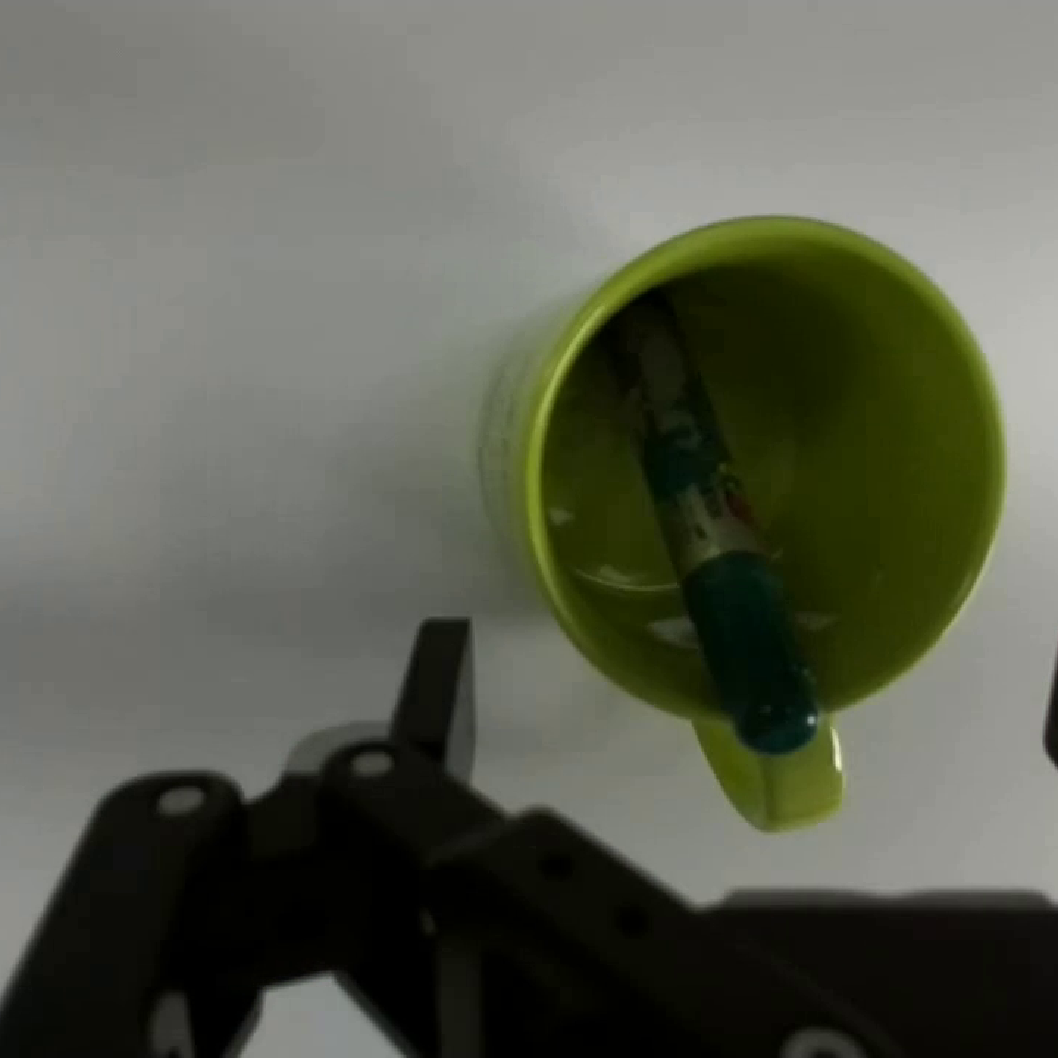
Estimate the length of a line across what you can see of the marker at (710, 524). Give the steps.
Actual size ≈ 1.7 cm
Edges: (665, 541), (750, 511)
Size in pixels = √((750 − 665)² + (541 − 511)²) = 90 px
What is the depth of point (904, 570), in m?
0.210
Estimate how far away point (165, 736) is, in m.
0.266
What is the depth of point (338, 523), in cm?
26.5
